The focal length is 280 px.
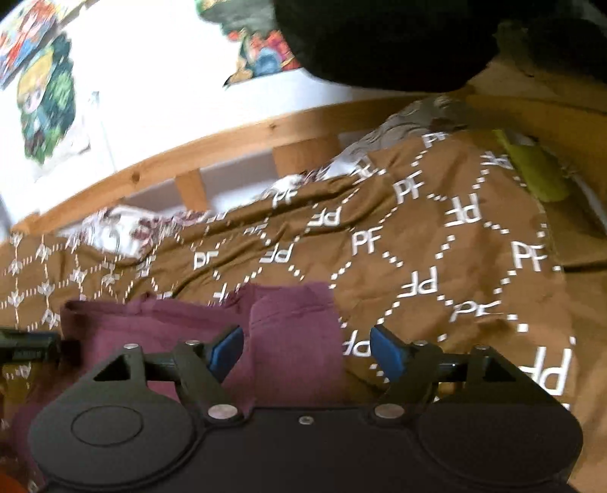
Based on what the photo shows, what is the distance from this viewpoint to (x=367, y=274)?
26.0 centimetres

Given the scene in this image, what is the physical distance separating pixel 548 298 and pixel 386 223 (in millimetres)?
170

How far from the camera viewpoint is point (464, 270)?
0.200m

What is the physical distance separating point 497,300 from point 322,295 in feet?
0.476

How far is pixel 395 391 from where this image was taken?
0.218 feet

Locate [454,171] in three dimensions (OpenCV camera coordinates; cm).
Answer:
(13.9, -8.5, 23.3)

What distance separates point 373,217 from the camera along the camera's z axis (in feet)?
0.937

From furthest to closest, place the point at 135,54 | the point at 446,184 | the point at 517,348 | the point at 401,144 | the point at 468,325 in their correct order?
1. the point at 135,54
2. the point at 401,144
3. the point at 446,184
4. the point at 468,325
5. the point at 517,348

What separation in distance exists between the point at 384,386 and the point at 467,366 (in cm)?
11.2

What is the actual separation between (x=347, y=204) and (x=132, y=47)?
1.889ft

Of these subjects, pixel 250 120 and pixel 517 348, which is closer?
pixel 517 348

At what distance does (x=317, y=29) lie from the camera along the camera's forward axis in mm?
201

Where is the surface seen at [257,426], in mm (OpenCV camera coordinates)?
(-10, 34, 51)

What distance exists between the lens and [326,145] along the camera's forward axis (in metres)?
0.470

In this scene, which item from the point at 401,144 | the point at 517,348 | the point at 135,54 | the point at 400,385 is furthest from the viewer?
the point at 135,54

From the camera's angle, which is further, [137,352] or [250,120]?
[250,120]

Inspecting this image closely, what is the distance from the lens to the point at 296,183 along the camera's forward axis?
454 mm

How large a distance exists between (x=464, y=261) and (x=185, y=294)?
11.51 inches

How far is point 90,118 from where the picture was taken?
442mm

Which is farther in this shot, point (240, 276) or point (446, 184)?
point (240, 276)

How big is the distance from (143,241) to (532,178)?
58.3cm

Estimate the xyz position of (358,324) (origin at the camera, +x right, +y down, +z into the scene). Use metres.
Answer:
(0.043, 0.053, 0.232)

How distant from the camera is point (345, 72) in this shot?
243 millimetres
